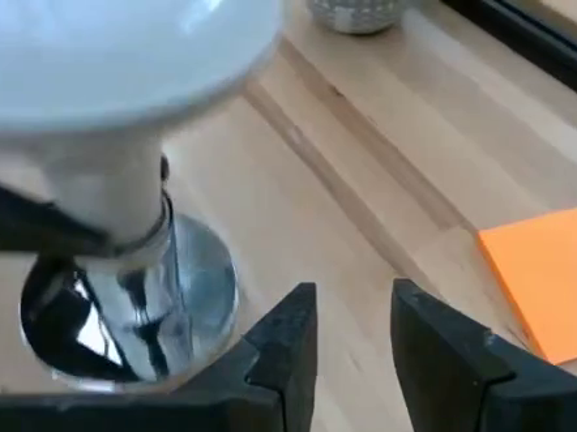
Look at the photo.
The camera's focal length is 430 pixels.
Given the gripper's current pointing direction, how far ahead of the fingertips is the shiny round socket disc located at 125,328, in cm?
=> about 8.3 cm
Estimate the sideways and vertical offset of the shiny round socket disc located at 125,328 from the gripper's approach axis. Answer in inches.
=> 4.0 in to the left / 2.4 in down
